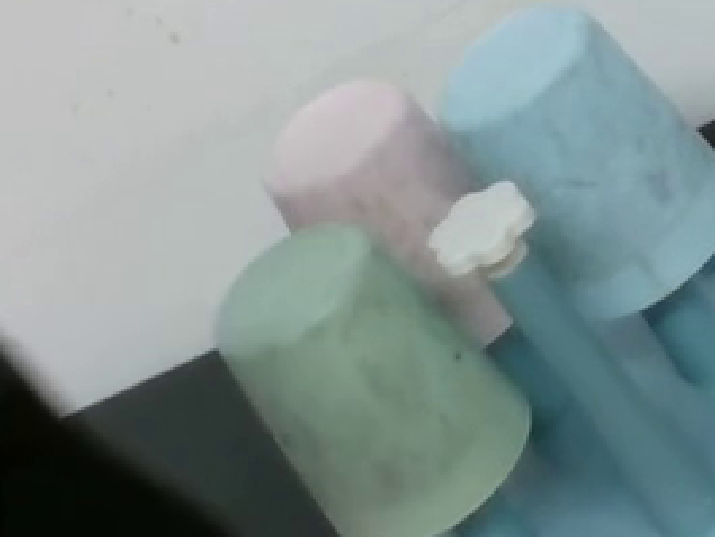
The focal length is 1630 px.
Any idea how far the light blue cup @ <586, 160> is from the pinkish cup @ <362, 155>? 5.9 cm or so.
How far into the scene is the pinkish cup @ <362, 155>, counting from the camera? 43.5 cm or so.
Give me the depth of the pale green cup @ <370, 389>. Close to 39.8 cm.
The light blue cup @ <586, 160> is how far from the camera? About 42.5 cm from the camera.
Am I right that point <268, 257> is closer to the camera than point <84, 376>, or not? Yes
Let me know the depth of point <424, 174>. The camera is 43.6 cm from point <424, 174>.
Please compute the straight-line distance between point <268, 257> and the pale green cup @ <370, 389>. About 4.9 cm, straight-line.
